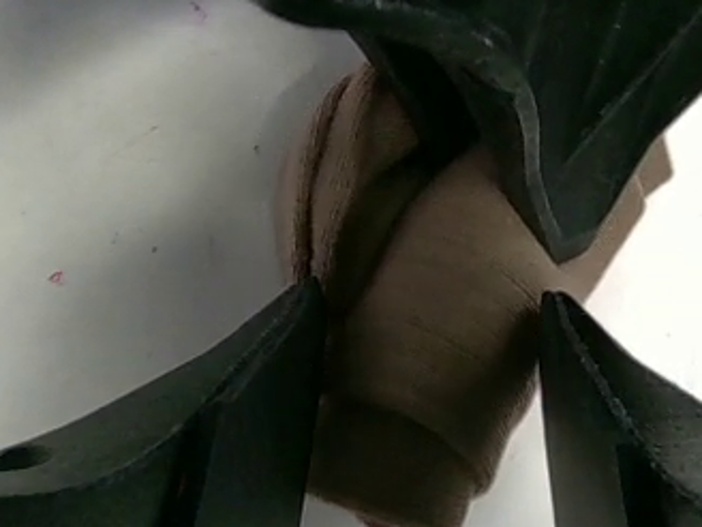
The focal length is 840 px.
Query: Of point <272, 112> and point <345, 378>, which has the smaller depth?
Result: point <345, 378>
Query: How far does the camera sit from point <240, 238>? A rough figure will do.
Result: roughly 17 cm
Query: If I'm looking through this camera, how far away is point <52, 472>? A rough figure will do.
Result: roughly 7 cm
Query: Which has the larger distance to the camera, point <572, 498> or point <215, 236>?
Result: point <215, 236>
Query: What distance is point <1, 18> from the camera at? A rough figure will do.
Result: roughly 15 cm
